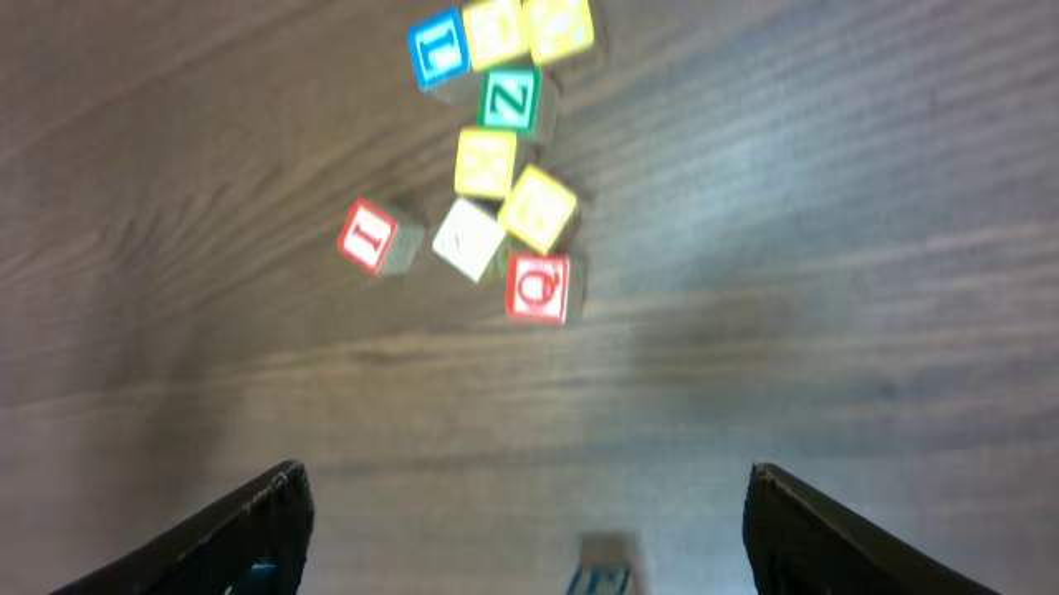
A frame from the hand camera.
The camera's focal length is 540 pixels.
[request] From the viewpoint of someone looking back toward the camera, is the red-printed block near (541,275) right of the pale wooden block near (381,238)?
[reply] no
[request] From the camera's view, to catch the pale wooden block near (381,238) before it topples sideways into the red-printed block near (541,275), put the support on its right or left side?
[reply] right
